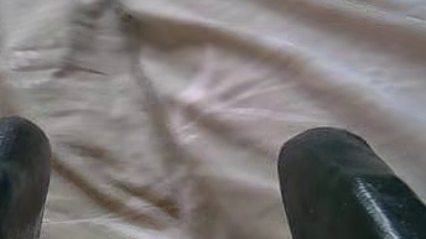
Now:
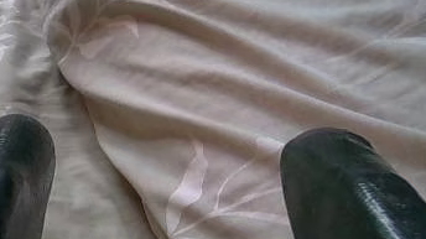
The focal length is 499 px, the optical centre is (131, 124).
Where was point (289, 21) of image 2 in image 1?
out of view
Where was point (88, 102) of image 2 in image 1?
[139, 24]
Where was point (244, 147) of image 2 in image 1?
[252, 48]
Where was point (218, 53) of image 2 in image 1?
out of view
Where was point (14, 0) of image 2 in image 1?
out of view
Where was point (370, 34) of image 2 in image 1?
out of view
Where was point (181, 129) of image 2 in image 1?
[198, 34]
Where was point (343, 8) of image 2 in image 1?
out of view
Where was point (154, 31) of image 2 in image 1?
out of view
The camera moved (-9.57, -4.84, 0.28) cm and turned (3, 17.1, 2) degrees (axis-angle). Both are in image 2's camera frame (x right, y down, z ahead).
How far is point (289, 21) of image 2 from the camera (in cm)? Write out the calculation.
Match in image 1: out of view, so can't triangulate
Depth by eye ≈ 40.4 cm
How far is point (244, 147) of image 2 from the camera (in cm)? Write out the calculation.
Match in image 1: (252, 48)
Lens distortion: small
Corrected for the turn = (252, 48) rotated by (-3, -17.1, -2) degrees = (98, 75)
Shift in x = 98 - 244 = -146 px
Pixels from centre = 98 - 131 = -33 px
Depth = (focal length · move right - pixels from centre · move ahead) / shift = (499 · (-9.57) - (-33) · 0.28) / (-146) = (-4775.43 - (-9.24)) / (-146) = -4766.19 / (-146) = 32.6 cm
